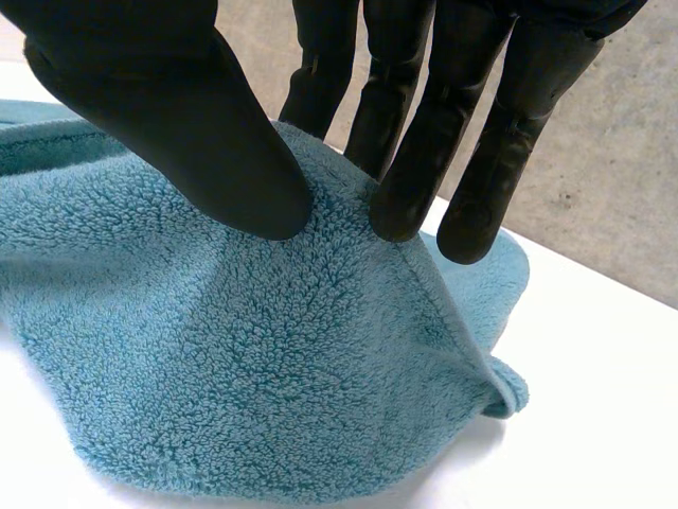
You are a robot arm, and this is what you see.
Question: Which one is closer up, point <594, 241> or point <546, 346>?
Answer: Point <546, 346>.

Question: Depth reading at point <664, 128>? I need it in cm.
Answer: About 50.9 cm.

Question: Depth estimate for point <645, 127>, please. I need it in cm.
Answer: About 51.8 cm.

Question: How far away from the viewer does point <564, 255> sit? I need it in cm.
Answer: About 59.9 cm.

Question: Point <584, 104> is how far from the camera? I need it in cm.
Answer: About 54.6 cm.

Question: Distance from camera to point <529, 188>: does it exceed 30 cm? True or false?
Answer: True.

